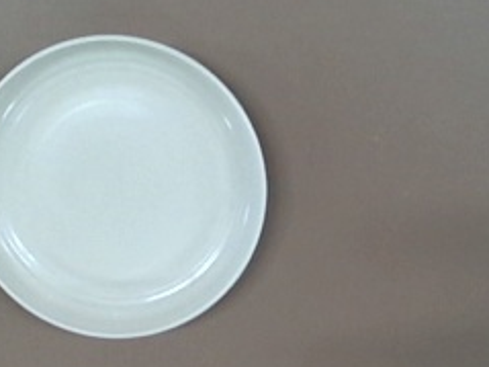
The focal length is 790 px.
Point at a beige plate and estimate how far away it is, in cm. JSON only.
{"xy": [117, 187], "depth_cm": 53.5}
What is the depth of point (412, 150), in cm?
53.2
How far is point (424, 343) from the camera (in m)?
0.568
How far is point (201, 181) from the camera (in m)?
0.531
